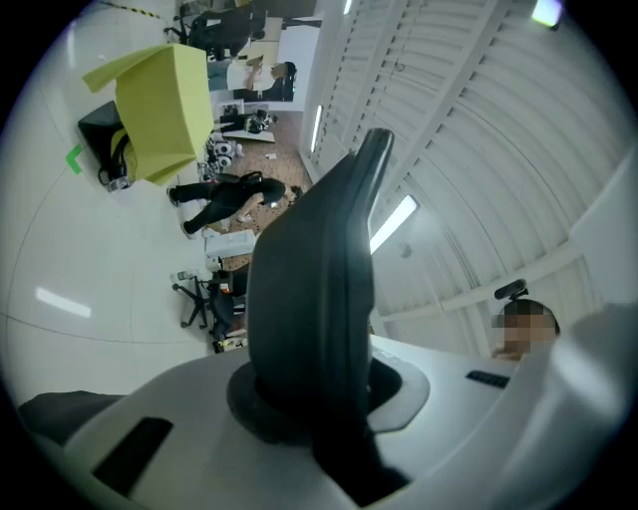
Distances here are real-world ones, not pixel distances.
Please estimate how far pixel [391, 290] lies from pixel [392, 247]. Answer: 2.6 feet
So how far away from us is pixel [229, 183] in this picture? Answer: 4.8 feet
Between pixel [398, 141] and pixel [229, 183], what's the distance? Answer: 7.5 feet
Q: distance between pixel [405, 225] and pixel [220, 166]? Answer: 15.2 feet
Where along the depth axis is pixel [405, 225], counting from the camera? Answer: 6.6 feet
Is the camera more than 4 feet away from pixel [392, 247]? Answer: yes
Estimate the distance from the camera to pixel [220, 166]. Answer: 10.8 feet
